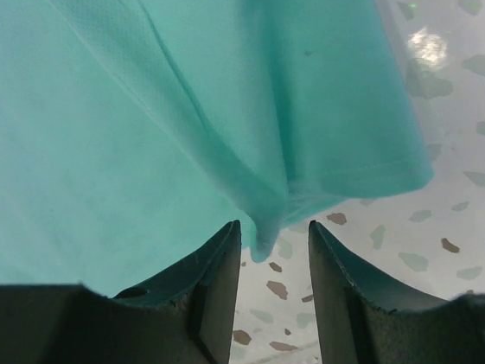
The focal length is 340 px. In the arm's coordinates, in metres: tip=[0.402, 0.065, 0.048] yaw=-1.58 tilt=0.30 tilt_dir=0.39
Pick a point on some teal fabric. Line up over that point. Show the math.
Teal fabric: at (175, 106)
Going straight down, the gripper lands at: (281, 185)
Gap right in the image ≈ -0.053 m
Gap up in the image ≈ 0.039 m
Image right, in the arm's axes = (cos(yaw), sin(yaw)) = (cos(-1.58), sin(-1.58)) = (-0.009, -1.000)
Image up, in the arm's axes = (-sin(yaw), cos(yaw)) = (1.000, -0.009)
Move = gap right × image right + gap up × image up = -0.053 × (-0.009, -1.000) + 0.039 × (1.000, -0.009) = (0.039, 0.053) m
Target = tip + move = (0.402, 0.065) + (0.039, 0.053) = (0.441, 0.118) m
Distance to move = √(0.039² + 0.053²) = 0.066 m
Lined up before moving (within 0.02 m)? 0.066 ≥ 0.02, so no
